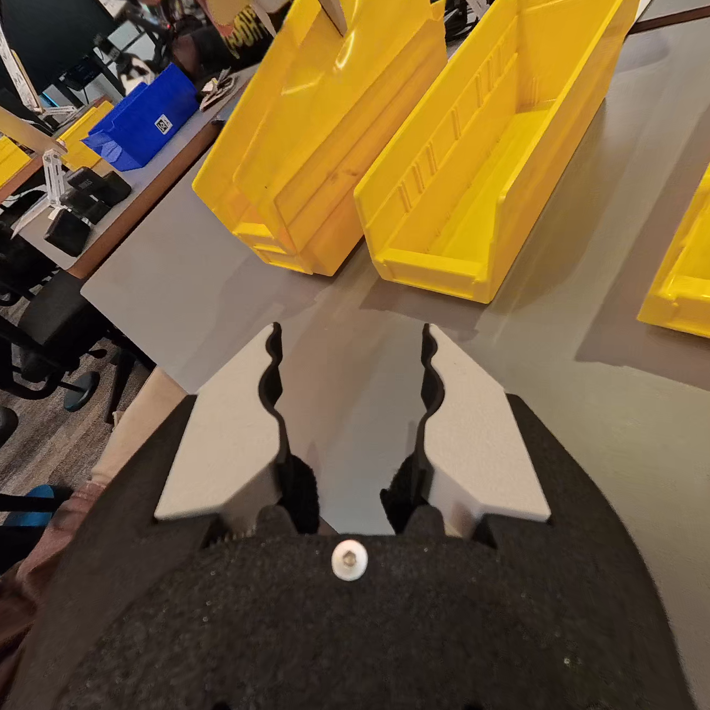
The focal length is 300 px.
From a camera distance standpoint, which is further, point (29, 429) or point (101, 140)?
point (29, 429)

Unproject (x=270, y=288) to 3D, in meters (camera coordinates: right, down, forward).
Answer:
(-0.106, -0.083, 0.375)

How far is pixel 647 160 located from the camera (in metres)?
0.24

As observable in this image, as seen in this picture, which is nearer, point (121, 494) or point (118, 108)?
point (121, 494)

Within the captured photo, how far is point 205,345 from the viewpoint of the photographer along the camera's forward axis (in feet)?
1.23

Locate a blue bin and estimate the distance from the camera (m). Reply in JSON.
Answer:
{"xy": [146, 119], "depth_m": 0.799}

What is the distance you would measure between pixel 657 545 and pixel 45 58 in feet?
14.26

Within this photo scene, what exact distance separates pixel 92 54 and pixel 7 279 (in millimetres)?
2881

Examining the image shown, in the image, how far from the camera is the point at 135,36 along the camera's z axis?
2.64 meters

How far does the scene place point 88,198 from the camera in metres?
0.76

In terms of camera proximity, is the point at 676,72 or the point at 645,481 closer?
the point at 645,481

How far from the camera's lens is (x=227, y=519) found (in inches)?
2.45

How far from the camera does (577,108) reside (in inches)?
8.29

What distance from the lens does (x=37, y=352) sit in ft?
3.02

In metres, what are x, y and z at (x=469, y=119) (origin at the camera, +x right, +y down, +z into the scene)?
(0.107, -0.220, 0.279)

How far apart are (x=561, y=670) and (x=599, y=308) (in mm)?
233

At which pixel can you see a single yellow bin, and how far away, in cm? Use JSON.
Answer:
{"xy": [488, 180], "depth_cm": 30.5}

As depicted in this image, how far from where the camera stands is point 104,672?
0.04 m
